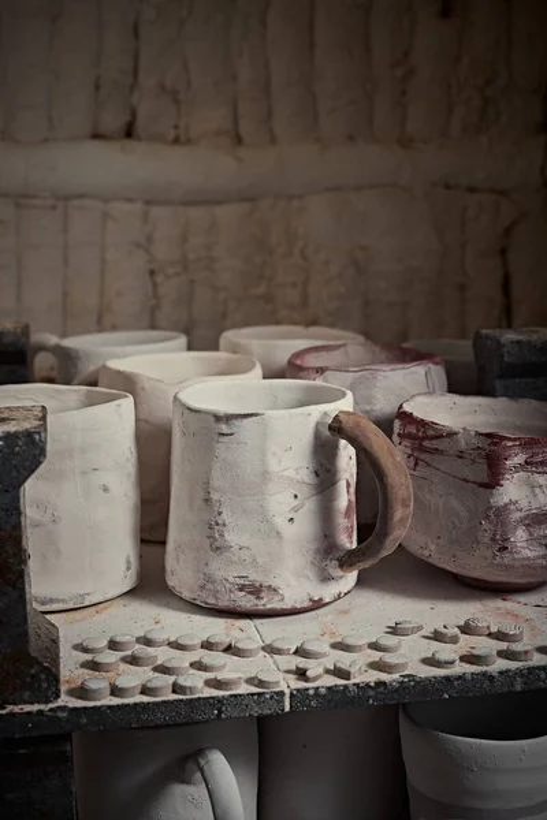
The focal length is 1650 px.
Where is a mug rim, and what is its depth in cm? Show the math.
Pixel: (260, 390)
Edges: (174, 398), (352, 394)
Size in the image = sqrt((352 - 174)**2 + (398 - 394)**2) = 178 px
Actual size ~ 8.5 cm
Distance from the camera = focal length * actual size / size in the image = 1650 * 8.5 / 178 = 78.8 cm
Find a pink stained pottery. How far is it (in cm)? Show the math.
Pixel: (371, 390)
Edges: (364, 340), (375, 520)
Size in the image = sqrt((375 - 364)**2 + (520 - 340)**2) = 180 px
Actual size ~ 9.1 cm
Distance from the camera = focal length * actual size / size in the image = 1650 * 9.1 / 180 = 83.4 cm
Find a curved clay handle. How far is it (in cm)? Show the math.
Pixel: (386, 488)
Edges: (367, 418), (384, 556)
Size in the image = sqrt((384 - 367)**2 + (556 - 418)**2) = 139 px
Actual size ~ 6.1 cm
Distance from the camera = focal length * actual size / size in the image = 1650 * 6.1 / 139 = 72.4 cm
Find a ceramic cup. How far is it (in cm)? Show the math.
Pixel: (275, 496)
Edges: (223, 608), (324, 384)
Size in the image = sqrt((324 - 223)**2 + (608 - 384)**2) = 246 px
Actual size ~ 11.0 cm
Distance from the camera = focal length * actual size / size in the image = 1650 * 11.0 / 246 = 73.8 cm
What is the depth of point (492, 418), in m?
0.833
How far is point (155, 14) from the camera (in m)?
1.018
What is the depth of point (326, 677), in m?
0.699
